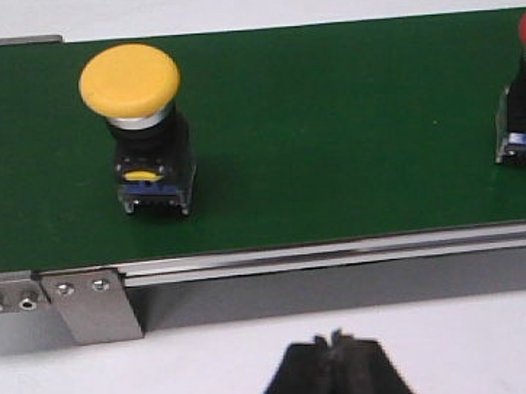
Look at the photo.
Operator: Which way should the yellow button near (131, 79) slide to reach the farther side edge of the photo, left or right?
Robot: right
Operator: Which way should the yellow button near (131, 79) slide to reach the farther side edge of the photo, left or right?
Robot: right
